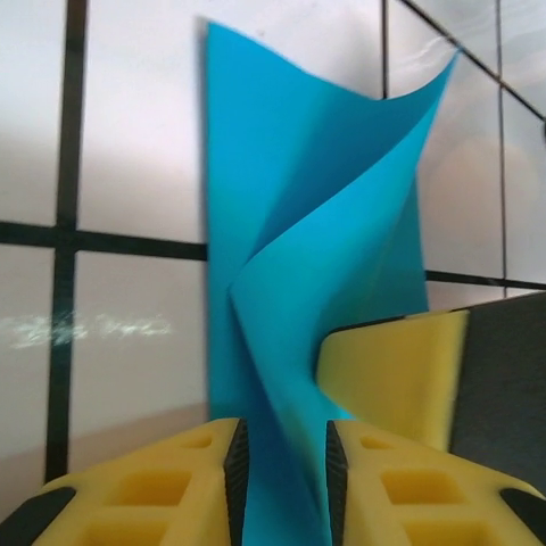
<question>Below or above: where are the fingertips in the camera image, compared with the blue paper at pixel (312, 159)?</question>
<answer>below</answer>
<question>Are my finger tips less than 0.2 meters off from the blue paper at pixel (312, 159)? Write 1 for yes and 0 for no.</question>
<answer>1</answer>
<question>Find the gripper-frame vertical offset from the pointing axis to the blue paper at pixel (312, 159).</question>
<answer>up 0.046 meters</answer>
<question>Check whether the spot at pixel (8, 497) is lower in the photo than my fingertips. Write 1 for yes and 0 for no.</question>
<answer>1</answer>
